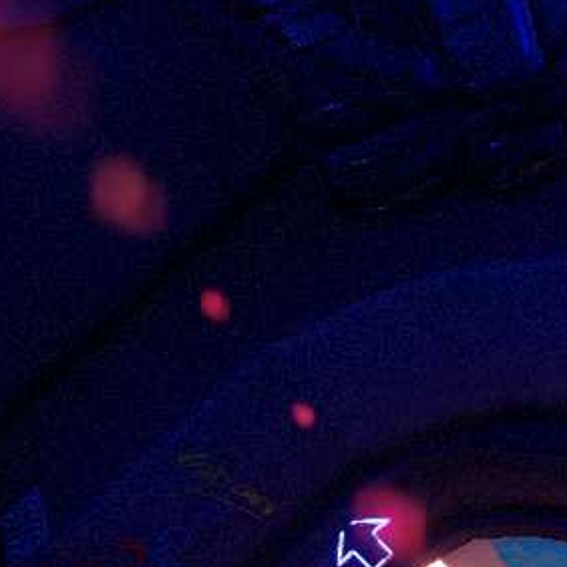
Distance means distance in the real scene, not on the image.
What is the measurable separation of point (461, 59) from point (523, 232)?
65.0 inches

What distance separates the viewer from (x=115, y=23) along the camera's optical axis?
812cm

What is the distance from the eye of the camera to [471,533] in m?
9.41

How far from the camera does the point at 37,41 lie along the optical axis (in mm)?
7790

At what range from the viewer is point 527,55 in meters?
6.01

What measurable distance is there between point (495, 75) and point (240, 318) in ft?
12.0

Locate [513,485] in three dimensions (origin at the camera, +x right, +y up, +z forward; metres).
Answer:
(3.18, -2.82, 8.69)

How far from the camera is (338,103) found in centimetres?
681

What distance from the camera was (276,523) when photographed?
8121 mm

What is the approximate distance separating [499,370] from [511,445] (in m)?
1.00

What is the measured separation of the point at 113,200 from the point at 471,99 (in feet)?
15.7

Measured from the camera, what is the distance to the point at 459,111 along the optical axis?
20.6 ft

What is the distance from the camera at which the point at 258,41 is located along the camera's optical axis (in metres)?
5.65

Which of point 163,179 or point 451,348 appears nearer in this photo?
point 451,348

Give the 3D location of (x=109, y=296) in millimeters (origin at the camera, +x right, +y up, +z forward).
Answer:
(-2494, -231, 9197)

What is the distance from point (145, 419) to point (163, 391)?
0.40m

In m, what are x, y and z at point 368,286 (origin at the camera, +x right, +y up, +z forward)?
(0.90, -0.07, 6.86)

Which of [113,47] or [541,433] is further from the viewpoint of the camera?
[113,47]

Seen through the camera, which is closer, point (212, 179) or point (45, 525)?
point (45, 525)

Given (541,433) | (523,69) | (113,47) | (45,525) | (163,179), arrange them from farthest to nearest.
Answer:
(163,179), (113,47), (541,433), (45,525), (523,69)

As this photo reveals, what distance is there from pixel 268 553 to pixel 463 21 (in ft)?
21.3

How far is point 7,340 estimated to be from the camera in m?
8.72

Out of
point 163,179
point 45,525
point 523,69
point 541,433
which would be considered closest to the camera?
point 523,69
